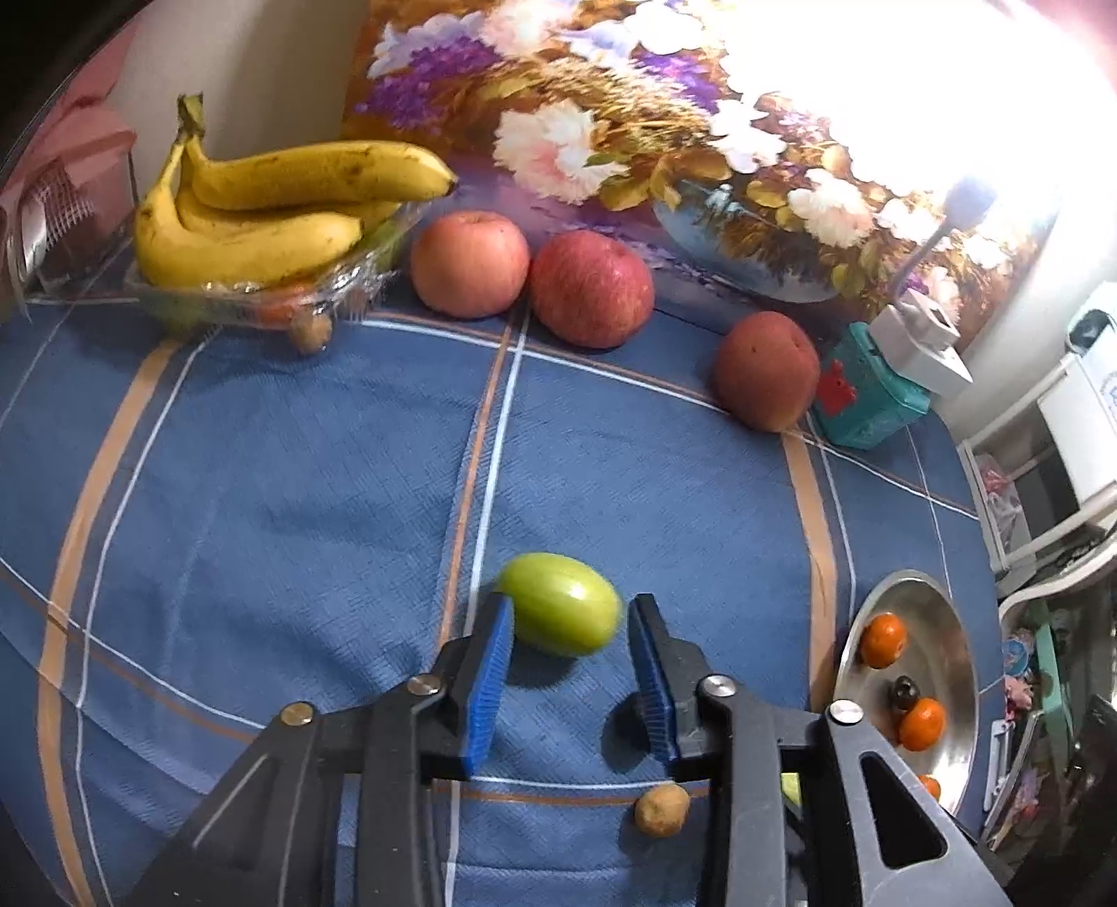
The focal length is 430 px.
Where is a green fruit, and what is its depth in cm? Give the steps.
Position in the image: (567, 609)
Opposite edges: (499, 575), (615, 632)
Size in the image = √((615 − 499)² + (632 − 575)²) = 129 px
Real size ≈ 4.8 cm
Depth = focal length × real size / size in the image = 430 × 4.8 / 129 = 16.0 cm
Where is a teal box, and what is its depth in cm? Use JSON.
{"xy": [863, 401], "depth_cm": 26.5}
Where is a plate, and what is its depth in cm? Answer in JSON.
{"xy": [925, 605], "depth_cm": 23.5}
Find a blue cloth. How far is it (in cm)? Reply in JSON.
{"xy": [265, 527], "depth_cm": 15.6}
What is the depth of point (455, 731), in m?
0.07
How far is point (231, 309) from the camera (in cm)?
16.3
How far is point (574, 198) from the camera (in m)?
0.24
